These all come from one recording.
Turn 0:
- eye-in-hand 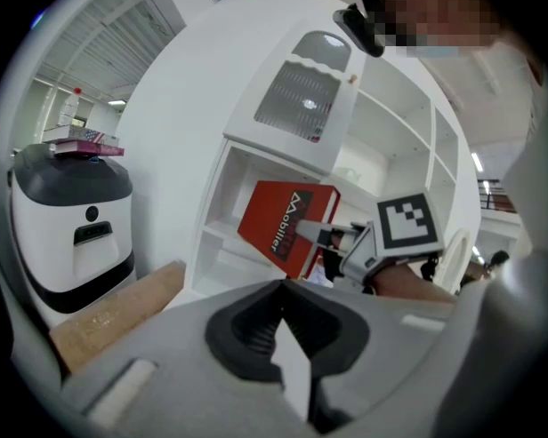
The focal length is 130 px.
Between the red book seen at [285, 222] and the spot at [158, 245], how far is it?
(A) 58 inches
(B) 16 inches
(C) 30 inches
C

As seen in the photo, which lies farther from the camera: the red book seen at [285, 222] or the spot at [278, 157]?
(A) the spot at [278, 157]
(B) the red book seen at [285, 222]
A

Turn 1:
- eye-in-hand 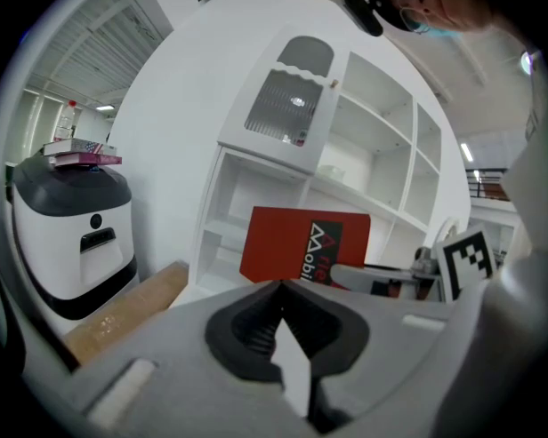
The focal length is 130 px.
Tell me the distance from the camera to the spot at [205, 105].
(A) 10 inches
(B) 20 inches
B

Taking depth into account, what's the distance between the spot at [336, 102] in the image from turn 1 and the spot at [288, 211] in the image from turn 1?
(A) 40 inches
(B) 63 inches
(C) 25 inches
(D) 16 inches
D

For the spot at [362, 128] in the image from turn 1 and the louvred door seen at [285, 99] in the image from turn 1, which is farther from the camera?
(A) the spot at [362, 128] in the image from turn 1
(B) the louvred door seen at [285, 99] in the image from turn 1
A

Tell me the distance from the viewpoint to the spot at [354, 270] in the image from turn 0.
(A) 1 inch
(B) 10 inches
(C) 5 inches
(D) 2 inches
C

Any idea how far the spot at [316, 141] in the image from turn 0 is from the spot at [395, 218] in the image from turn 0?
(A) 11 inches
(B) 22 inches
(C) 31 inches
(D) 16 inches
A

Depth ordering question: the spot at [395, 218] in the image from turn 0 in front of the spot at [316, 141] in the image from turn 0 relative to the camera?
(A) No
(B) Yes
B

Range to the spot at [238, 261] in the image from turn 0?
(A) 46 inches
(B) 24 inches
B

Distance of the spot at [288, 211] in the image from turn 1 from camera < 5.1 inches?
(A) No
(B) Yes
A

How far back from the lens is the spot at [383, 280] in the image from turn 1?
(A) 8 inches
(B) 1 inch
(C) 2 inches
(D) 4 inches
D

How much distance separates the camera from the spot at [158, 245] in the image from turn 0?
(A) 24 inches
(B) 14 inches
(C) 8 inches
A

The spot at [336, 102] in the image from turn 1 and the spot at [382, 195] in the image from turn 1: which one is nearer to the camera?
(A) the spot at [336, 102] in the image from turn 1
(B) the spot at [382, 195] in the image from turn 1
A

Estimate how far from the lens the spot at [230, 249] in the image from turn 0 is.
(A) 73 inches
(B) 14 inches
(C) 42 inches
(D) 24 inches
D

